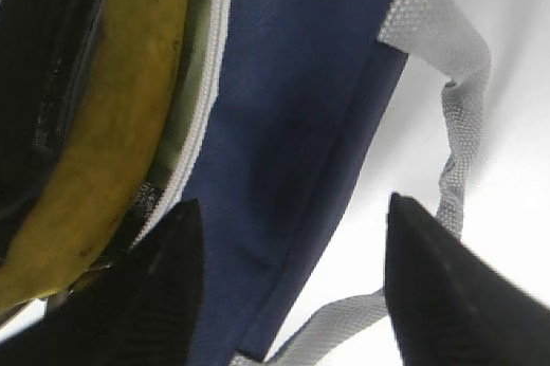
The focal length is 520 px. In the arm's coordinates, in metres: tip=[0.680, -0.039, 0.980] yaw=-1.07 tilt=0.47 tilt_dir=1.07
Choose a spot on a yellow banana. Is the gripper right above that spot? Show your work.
Yellow banana: at (65, 233)
Going straight down, the gripper lands at: (372, 158)
Gap right in the image ≈ -0.120 m
Gap up in the image ≈ -0.023 m
Image right, in the arm's axes = (cos(yaw), sin(yaw)) = (cos(-1.07), sin(-1.07)) = (0.480, -0.877)
Image up, in the arm's axes = (-sin(yaw), cos(yaw)) = (0.877, 0.480)
Move = gap right * image right + gap up * image up = -0.120 * (0.480, -0.877) + (-0.023) * (0.877, 0.480) = (-0.078, 0.094) m
Target = tip + move = (0.680, -0.039) + (-0.078, 0.094) = (0.602, 0.055) m
Distance to move = sqrt((-0.078)^2 + 0.094^2) = 0.122 m
Lined up (within 0.02 m)? 0.122 >= 0.02, so no
